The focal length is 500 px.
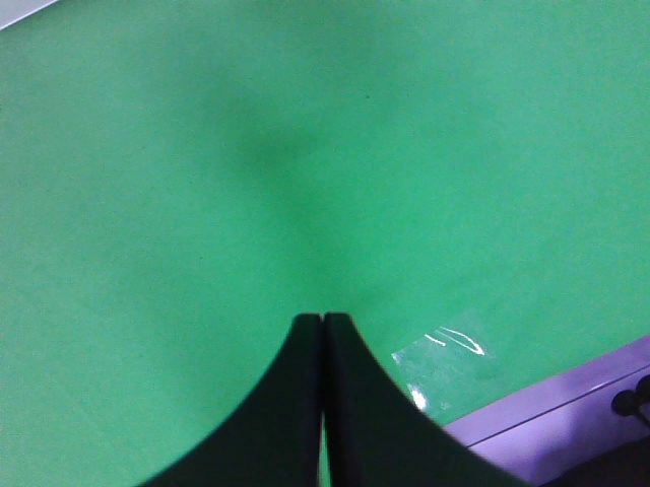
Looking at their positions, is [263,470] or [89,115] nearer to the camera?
[263,470]

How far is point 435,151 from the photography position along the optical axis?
28.8 centimetres

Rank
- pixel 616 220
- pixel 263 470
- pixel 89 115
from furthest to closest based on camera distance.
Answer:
pixel 616 220
pixel 89 115
pixel 263 470

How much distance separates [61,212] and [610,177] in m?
0.318

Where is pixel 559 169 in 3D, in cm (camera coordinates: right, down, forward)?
(13.8, -3.0, 29.5)

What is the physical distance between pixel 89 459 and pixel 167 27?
0.270 metres

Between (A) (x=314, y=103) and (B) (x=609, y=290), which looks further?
(B) (x=609, y=290)

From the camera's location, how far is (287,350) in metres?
0.098

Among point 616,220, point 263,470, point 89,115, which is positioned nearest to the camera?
point 263,470

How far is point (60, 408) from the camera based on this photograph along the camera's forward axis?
1.035ft

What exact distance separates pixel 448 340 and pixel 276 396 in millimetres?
257

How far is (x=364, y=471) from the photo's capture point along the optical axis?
6.0 cm

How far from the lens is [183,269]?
0.977 ft

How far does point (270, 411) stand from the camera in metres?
0.077

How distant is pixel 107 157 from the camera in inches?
11.00

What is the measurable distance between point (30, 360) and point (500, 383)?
294 mm

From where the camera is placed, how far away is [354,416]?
0.076 metres

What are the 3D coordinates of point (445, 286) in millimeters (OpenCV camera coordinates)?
(75, 40, 309)

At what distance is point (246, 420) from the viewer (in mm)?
75

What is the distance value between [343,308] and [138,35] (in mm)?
192

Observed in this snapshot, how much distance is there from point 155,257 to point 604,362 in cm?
49.5

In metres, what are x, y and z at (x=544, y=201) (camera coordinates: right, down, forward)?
(0.131, -0.012, 0.299)
